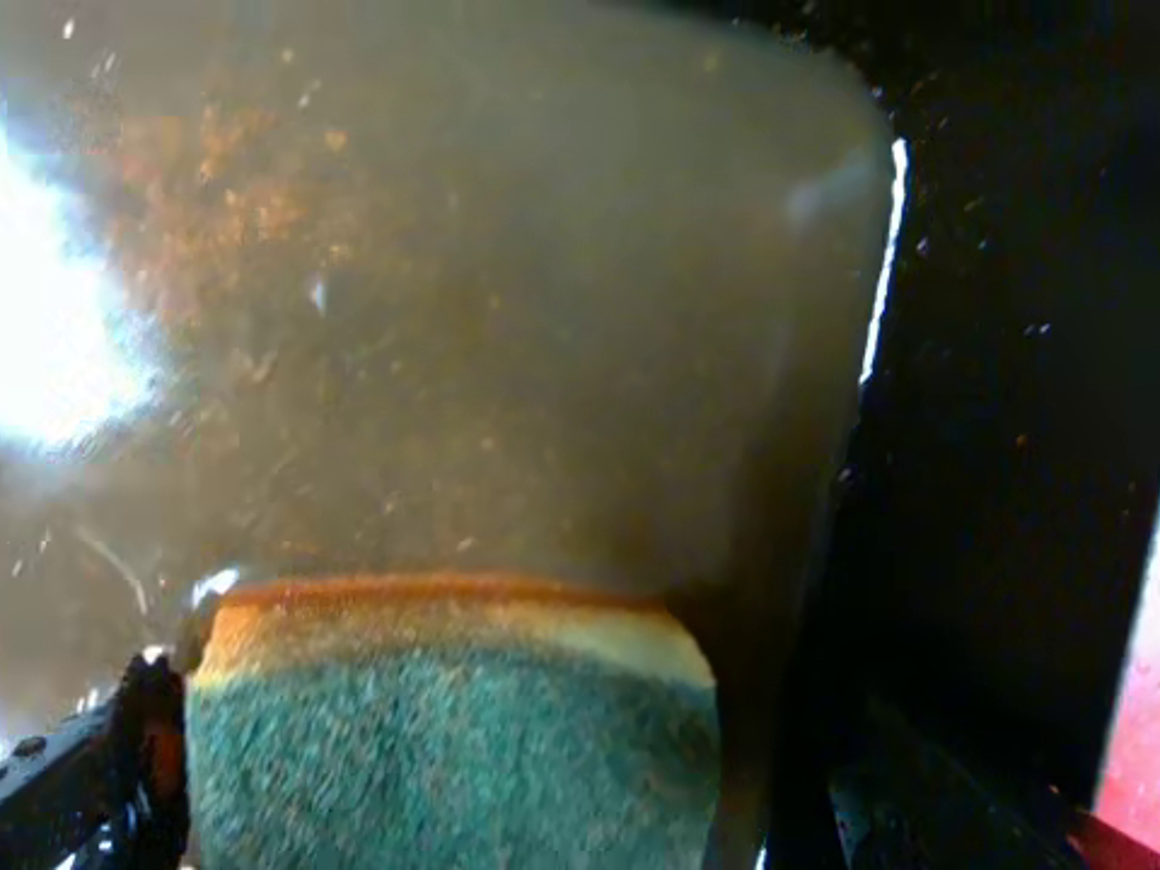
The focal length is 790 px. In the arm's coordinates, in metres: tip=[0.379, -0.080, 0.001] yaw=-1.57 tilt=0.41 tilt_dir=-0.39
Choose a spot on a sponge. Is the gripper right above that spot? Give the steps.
Sponge: pixel (450, 740)
Going straight down, the gripper lands at: (506, 715)
Offset right in the image ~ -0.007 m
Offset up in the image ~ 0.000 m
Image right, in the arm's axes = (cos(yaw), sin(yaw)) = (cos(-1.57), sin(-1.57)) = (0.001, -1.000)
Image up, in the arm's axes = (-sin(yaw), cos(yaw)) = (1.000, 0.001)
Move = offset right * image right + offset up * image up = -0.007 * (0.001, -1.000) + 0.000 * (1.000, 0.001) = (0.000, 0.007) m
Target = tip + move = (0.379, -0.080) + (0.000, 0.007) = (0.379, -0.073) m
Distance to move = sqrt(0.000**2 + 0.007**2) = 0.007 m
Lined up (within 0.02 m)? 0.007 < 0.02, so yes
